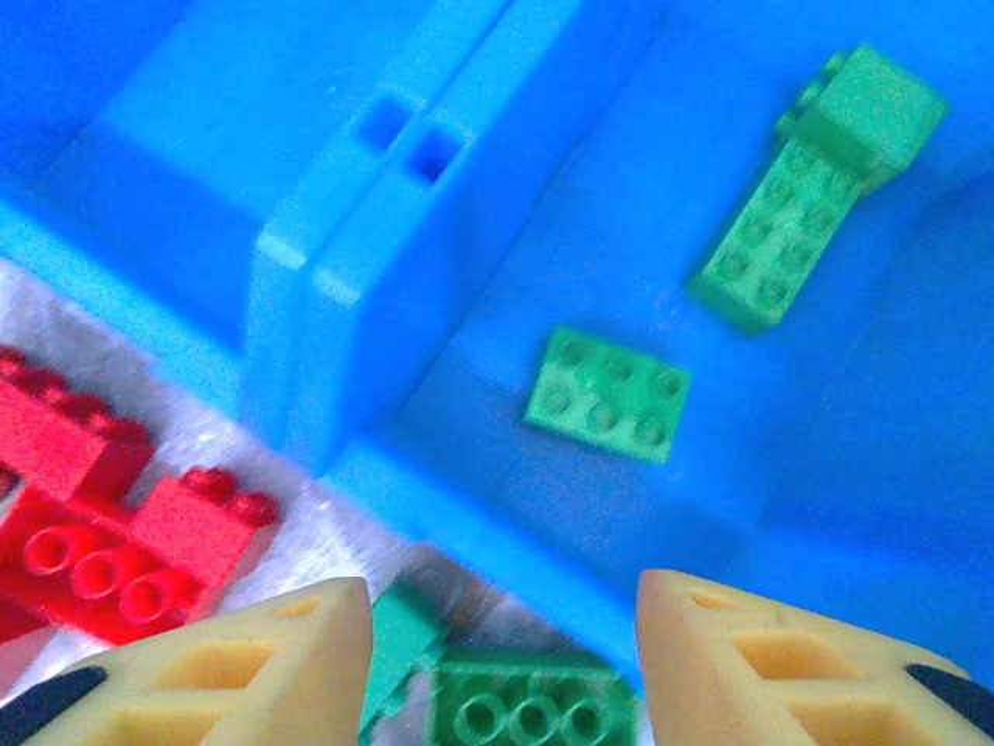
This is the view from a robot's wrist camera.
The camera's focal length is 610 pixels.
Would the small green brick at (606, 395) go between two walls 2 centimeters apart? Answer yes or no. No
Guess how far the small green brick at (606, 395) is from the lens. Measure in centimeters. It's roughly 19.4 centimeters from the lens.
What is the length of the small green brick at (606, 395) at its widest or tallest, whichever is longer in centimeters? Probably 4.7 centimeters.
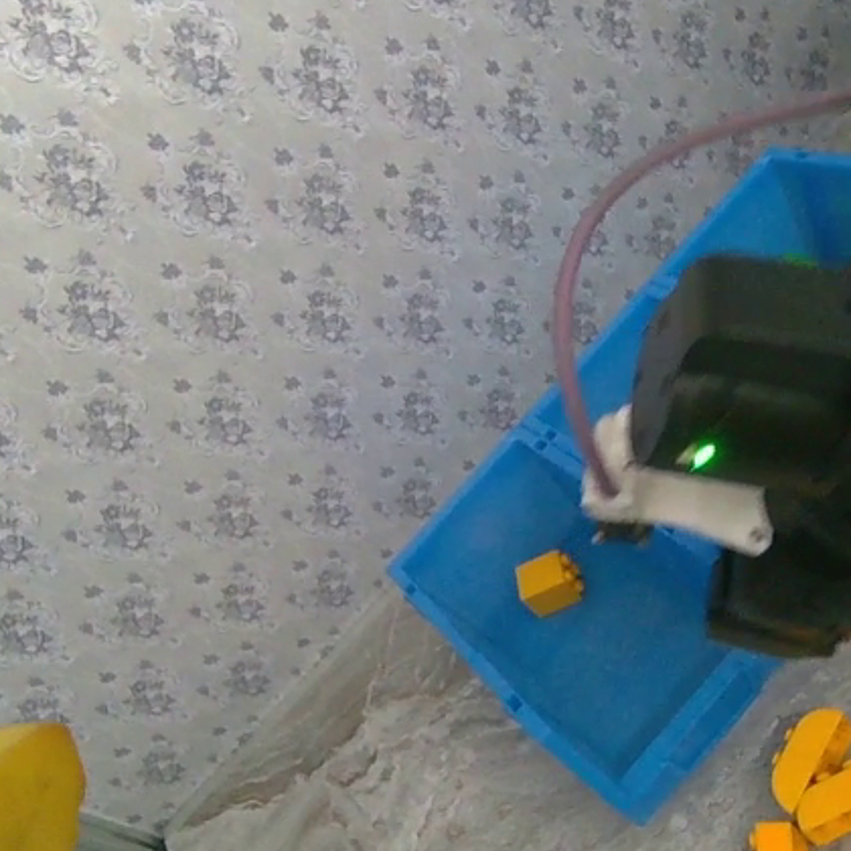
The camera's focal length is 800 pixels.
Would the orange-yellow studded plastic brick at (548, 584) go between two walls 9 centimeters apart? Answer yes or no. Yes
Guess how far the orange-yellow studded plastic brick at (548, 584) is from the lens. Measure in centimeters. It's roughly 60.8 centimeters from the lens.
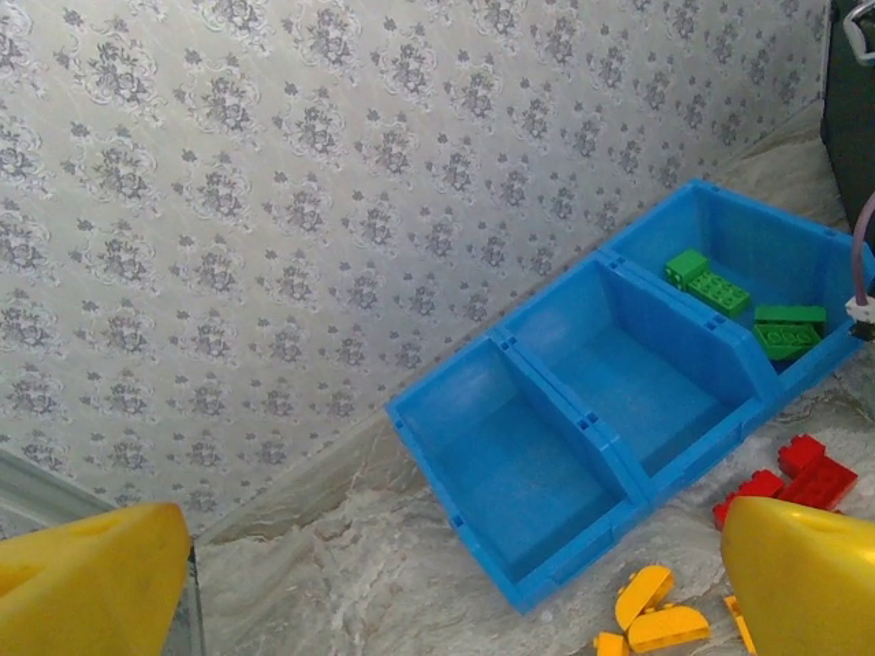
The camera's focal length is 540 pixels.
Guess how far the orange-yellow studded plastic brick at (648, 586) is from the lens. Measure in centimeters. It's roughly 45.4 centimeters from the lens.
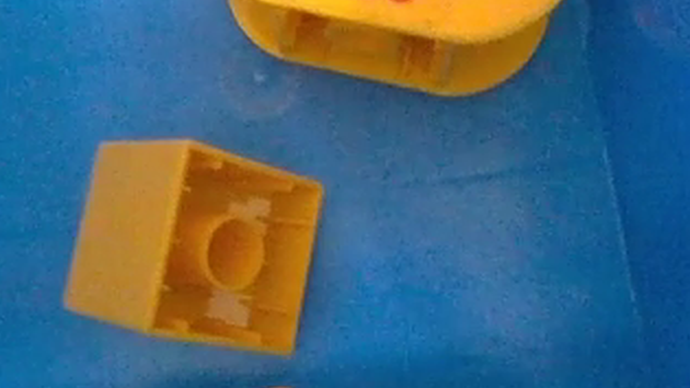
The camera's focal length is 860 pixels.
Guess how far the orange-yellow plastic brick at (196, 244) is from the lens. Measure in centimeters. It's roughly 14.4 centimeters from the lens.
